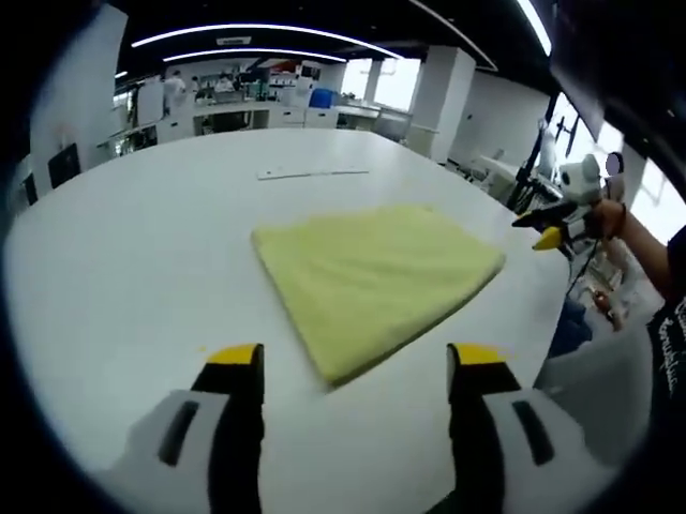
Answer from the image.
Question: Camera-wise, pixel x=385, y=61 or pixel x=360, y=140, which is closer?
[A] pixel x=360, y=140
[B] pixel x=385, y=61
Answer: A

Question: Camera-wise, pixel x=192, y=293 or pixel x=419, y=160, which is closer?
[A] pixel x=192, y=293
[B] pixel x=419, y=160
Answer: A

Question: Camera-wise, pixel x=362, y=75 or pixel x=397, y=240, which is closer?
[A] pixel x=397, y=240
[B] pixel x=362, y=75
Answer: A

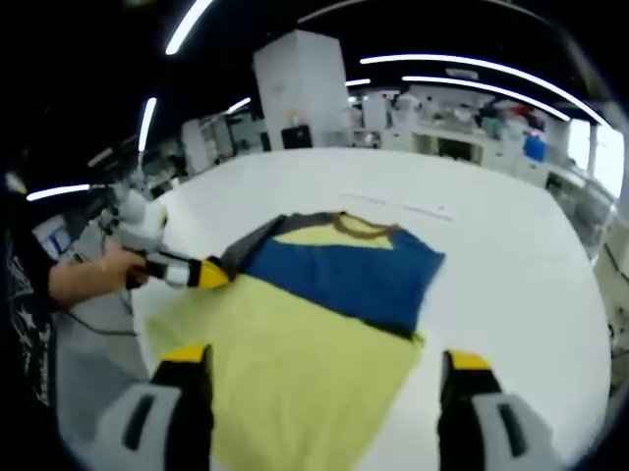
Question: Camera-wise, pixel x=290, y=329 or pixel x=254, y=105, which is closer?
[A] pixel x=254, y=105
[B] pixel x=290, y=329
Answer: B

Question: Camera-wise, pixel x=353, y=239 or pixel x=275, y=336, which is closer?
[A] pixel x=275, y=336
[B] pixel x=353, y=239
Answer: A

Question: Camera-wise, pixel x=174, y=145 or pixel x=374, y=191, which is closer?
[A] pixel x=374, y=191
[B] pixel x=174, y=145
Answer: A

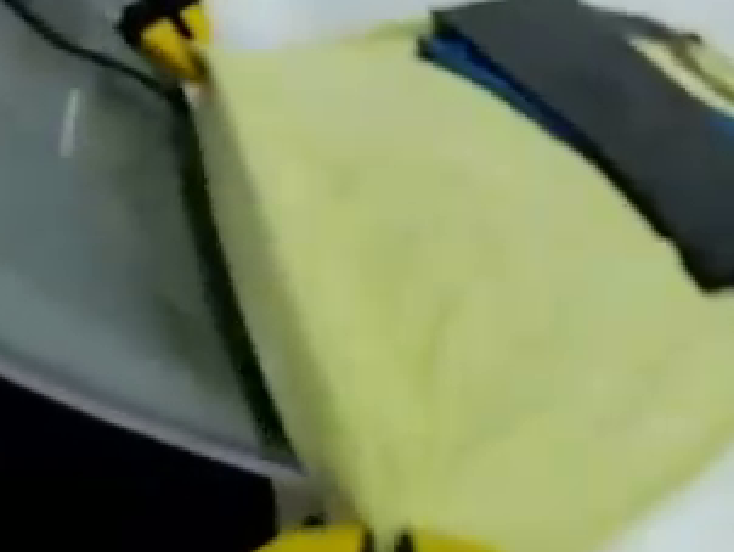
Question: Camera-wise, pixel x=645, y=543 or pixel x=409, y=198, which is closer?
[A] pixel x=409, y=198
[B] pixel x=645, y=543
Answer: B

Question: Camera-wise, pixel x=351, y=412 or pixel x=630, y=120, which is closer?
[A] pixel x=351, y=412
[B] pixel x=630, y=120
Answer: A

Question: Camera-wise, pixel x=635, y=88 or pixel x=339, y=404, which is closer?
[A] pixel x=339, y=404
[B] pixel x=635, y=88
Answer: A

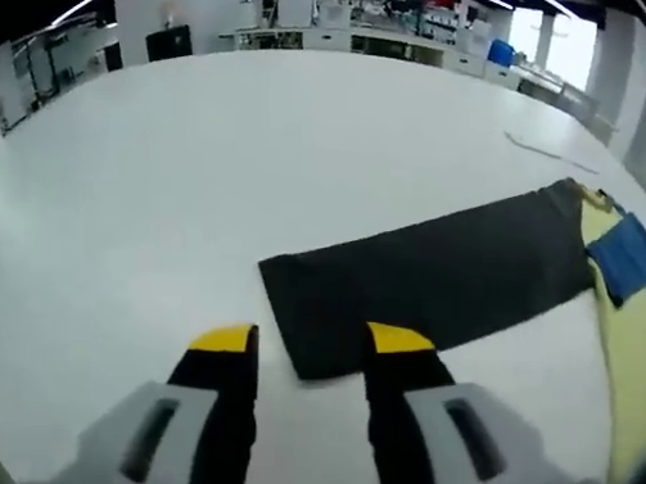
Question: Camera-wise, pixel x=126, y=36 or pixel x=376, y=202, which is closer?
[A] pixel x=126, y=36
[B] pixel x=376, y=202
Answer: B

Question: Camera-wise, pixel x=516, y=63 or pixel x=299, y=303, which is closer?
[A] pixel x=299, y=303
[B] pixel x=516, y=63
Answer: A

Question: Camera-wise, pixel x=275, y=425 or pixel x=501, y=234, which is closer?
[A] pixel x=275, y=425
[B] pixel x=501, y=234
Answer: A

